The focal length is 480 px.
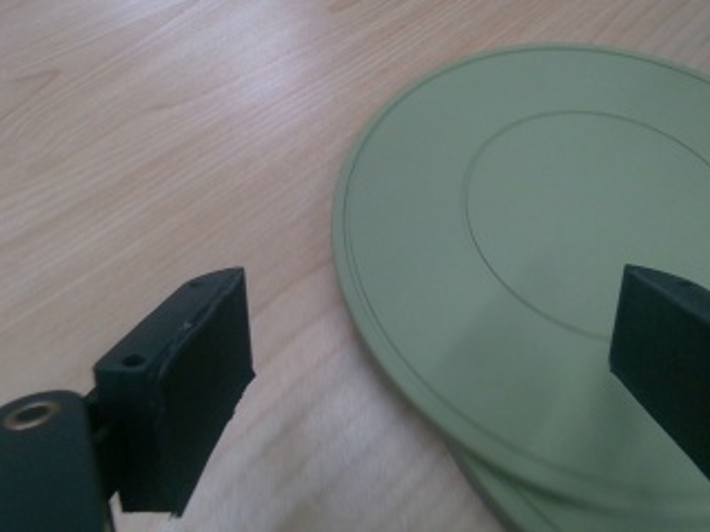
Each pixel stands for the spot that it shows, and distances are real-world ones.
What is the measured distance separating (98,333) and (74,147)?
8.0 centimetres

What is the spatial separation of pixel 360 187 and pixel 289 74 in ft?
0.248

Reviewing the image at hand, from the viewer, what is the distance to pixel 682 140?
156mm

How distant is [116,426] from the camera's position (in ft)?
0.215

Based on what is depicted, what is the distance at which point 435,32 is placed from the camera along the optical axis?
0.681 feet

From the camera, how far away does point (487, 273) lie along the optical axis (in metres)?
0.133

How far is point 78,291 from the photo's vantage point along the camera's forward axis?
0.150 meters

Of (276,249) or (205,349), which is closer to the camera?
(205,349)

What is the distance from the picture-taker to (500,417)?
0.371 ft

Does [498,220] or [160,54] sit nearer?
[498,220]

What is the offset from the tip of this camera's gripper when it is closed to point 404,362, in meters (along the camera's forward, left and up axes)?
(0.010, 0.003, -0.017)

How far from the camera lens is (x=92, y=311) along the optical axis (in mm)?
146

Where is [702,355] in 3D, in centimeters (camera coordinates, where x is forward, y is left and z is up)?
(7.1, -5.4, -1.4)

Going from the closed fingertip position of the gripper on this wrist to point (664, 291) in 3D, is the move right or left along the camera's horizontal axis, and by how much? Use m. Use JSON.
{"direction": "right", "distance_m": 0.038}

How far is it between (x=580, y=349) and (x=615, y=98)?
0.099m

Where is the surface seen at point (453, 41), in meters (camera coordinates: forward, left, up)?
(0.204, -0.043, 0.097)

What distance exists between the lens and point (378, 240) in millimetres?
141

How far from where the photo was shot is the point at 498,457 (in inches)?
4.29

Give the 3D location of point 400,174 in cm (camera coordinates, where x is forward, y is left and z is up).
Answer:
(15.3, -1.5, 2.9)

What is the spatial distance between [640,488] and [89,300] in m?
0.155

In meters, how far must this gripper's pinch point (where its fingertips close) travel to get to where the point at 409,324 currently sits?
0.017

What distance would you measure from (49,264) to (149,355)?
0.112 meters

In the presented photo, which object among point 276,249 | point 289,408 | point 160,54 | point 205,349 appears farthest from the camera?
point 160,54

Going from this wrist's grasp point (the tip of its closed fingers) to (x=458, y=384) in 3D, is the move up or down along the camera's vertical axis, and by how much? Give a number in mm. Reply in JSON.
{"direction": "down", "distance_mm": 22}

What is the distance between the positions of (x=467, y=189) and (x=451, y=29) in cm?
10.0

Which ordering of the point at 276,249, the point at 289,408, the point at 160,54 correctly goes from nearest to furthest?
the point at 289,408
the point at 276,249
the point at 160,54
